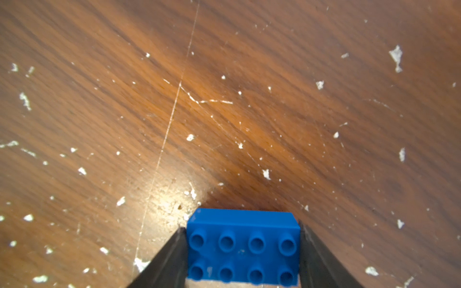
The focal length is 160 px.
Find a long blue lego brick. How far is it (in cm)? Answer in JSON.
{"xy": [244, 244], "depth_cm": 8.8}
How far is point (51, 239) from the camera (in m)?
0.109
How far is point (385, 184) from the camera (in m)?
0.109
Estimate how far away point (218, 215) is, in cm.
9.8
